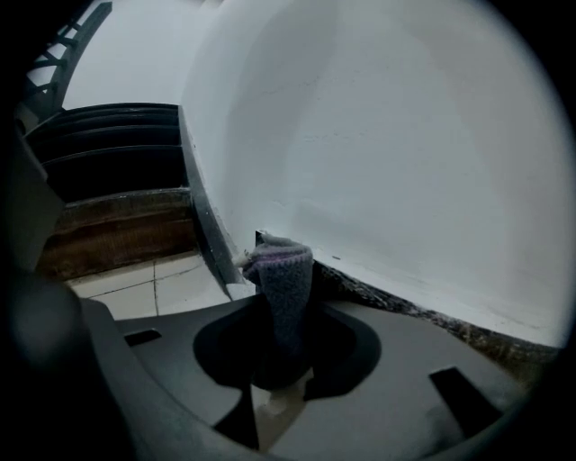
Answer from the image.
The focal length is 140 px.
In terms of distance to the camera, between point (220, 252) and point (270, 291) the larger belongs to point (220, 252).
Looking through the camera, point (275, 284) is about 8.2 cm away.
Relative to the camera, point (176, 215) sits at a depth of 26.5 cm.
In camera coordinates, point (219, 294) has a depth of 19.5 cm.
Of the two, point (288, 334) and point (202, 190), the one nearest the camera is point (288, 334).
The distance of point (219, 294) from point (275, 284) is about 17.5 cm.
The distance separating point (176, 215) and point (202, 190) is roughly 8.6 cm.
